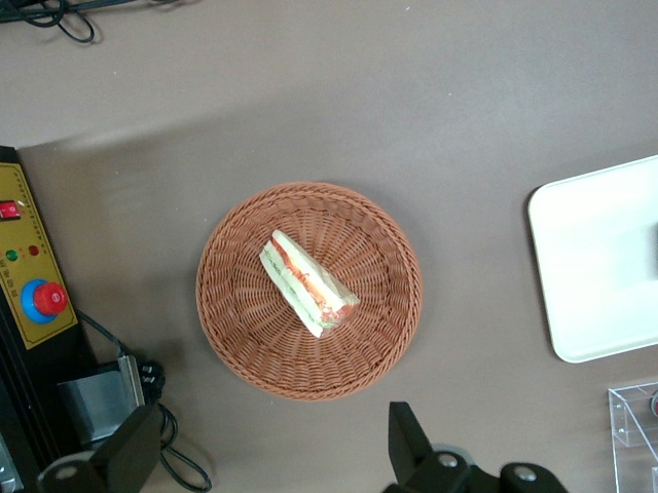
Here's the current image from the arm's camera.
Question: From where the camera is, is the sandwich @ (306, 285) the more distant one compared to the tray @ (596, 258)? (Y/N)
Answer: N

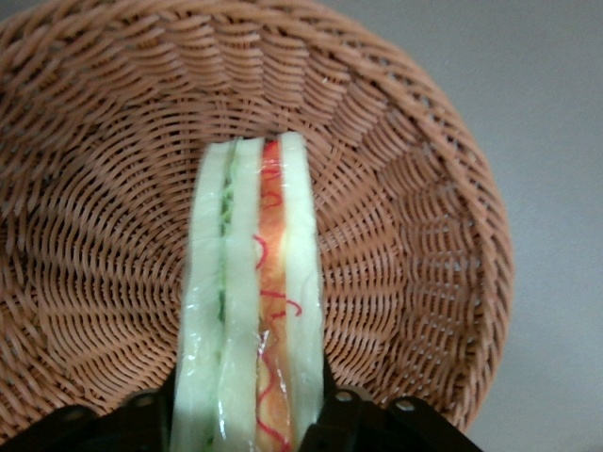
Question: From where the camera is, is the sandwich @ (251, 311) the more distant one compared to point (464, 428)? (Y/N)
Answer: N

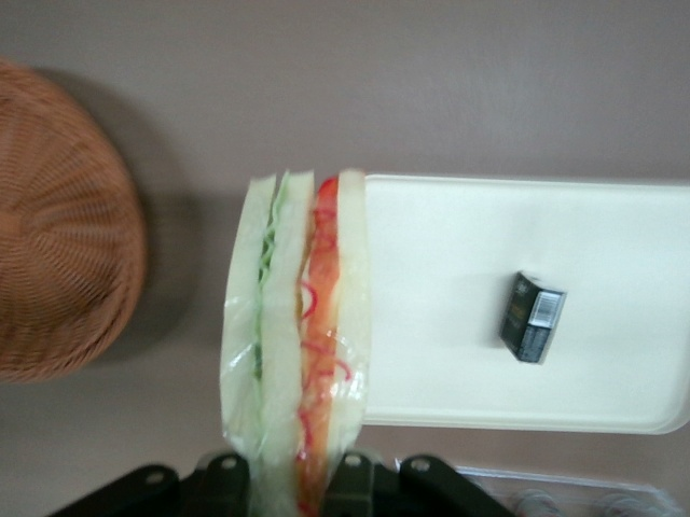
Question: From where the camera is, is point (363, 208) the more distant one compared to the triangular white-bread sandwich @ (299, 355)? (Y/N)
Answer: Y

